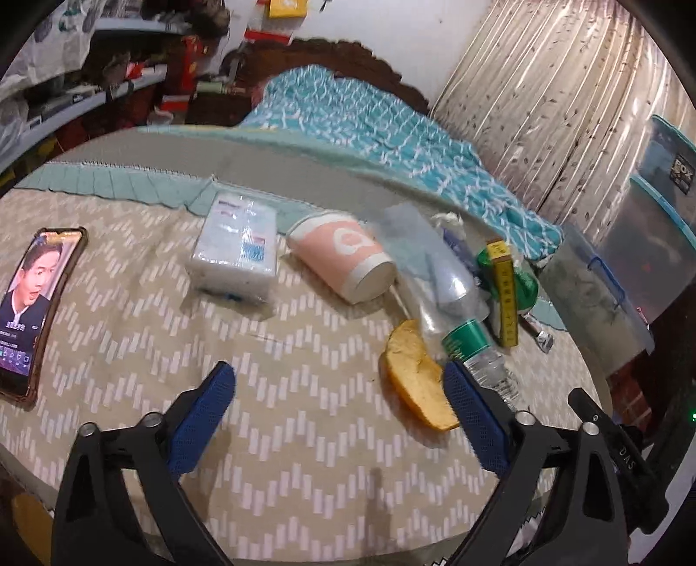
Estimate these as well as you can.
1. Relative to the camera, is the surface at (255, 139) nearer than the surface at (408, 475)?
No
2. Tell me which of the surface at (140, 246) and the surface at (551, 214) sits nearer to the lens.
The surface at (140, 246)
3. closer one? the surface at (410, 247) / the surface at (135, 154)
The surface at (410, 247)
